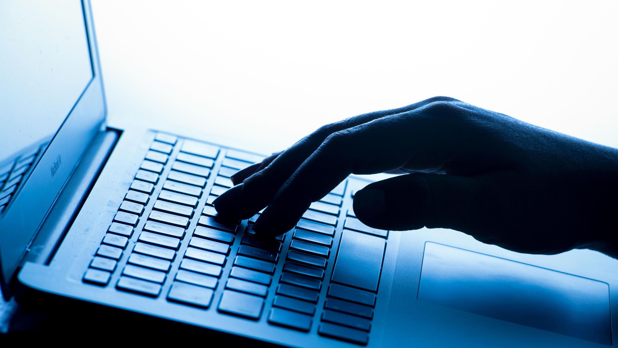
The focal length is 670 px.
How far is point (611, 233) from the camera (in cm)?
26.4
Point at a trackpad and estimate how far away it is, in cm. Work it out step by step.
Pixel: (516, 292)
Opposite edges: (421, 268), (609, 316)
Span in the image = √((609 − 421)² + (316 − 268)²) = 194 px
Physical span ≈ 7.5 cm
Depth = focal length × physical span ÷ span in the image = 670 × 7.5 ÷ 194 = 25.9 cm
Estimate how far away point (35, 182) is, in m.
0.243
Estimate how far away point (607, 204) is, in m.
0.259
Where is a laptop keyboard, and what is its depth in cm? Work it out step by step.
Pixel: (233, 254)
Opposite edges: (117, 212), (377, 289)
Span in the image = √((377 − 117)² + (289 − 212)²) = 271 px
Physical span ≈ 10.0 cm
Depth = focal length × physical span ÷ span in the image = 670 × 10.0 ÷ 271 = 24.7 cm
